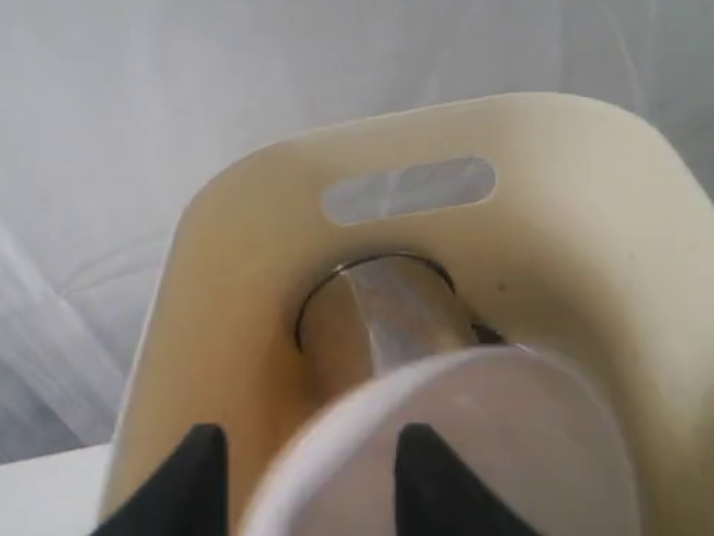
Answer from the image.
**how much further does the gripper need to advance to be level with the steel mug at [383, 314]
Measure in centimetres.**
about 19.0 centimetres

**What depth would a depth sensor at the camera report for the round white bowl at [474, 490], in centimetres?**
about 8.8 centimetres

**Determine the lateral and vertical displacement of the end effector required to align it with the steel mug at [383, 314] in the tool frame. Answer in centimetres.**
3.5 centimetres to the right; 4.9 centimetres down

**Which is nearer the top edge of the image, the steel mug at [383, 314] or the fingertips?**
the steel mug at [383, 314]

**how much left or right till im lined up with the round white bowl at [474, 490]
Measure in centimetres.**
2.0 centimetres to the right

